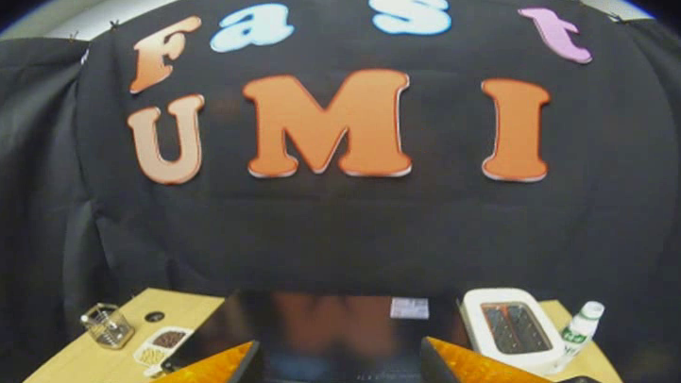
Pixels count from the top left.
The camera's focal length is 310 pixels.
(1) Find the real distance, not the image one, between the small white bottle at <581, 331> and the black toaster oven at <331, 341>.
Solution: approximately 15.5 inches
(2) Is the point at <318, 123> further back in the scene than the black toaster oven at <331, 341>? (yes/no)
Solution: yes
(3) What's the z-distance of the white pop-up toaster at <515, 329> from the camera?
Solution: approximately 15.2 inches
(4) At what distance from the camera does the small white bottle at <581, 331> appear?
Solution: approximately 12.8 inches
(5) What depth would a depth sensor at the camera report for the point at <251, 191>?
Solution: approximately 28.1 inches
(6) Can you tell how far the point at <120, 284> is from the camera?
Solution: approximately 39.5 inches
